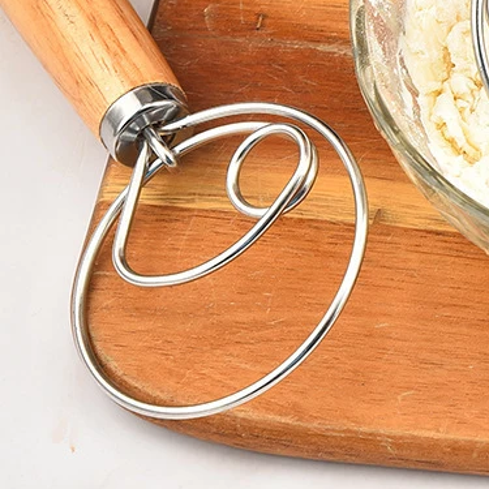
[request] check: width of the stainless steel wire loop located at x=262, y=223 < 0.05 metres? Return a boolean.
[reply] false
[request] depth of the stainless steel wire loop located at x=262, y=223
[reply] roughly 55.5 centimetres
